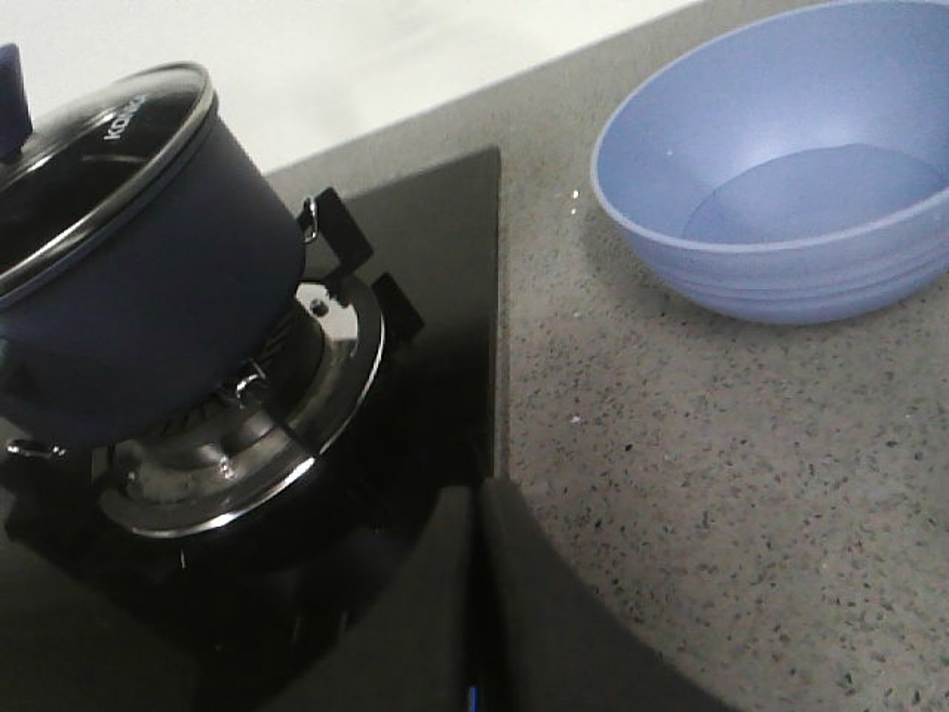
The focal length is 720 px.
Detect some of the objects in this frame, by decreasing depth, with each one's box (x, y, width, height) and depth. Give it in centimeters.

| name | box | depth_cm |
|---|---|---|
| blue plastic bowl | [592, 0, 357, 323] | 33.3 |
| dark blue cooking pot | [0, 46, 304, 402] | 26.7 |

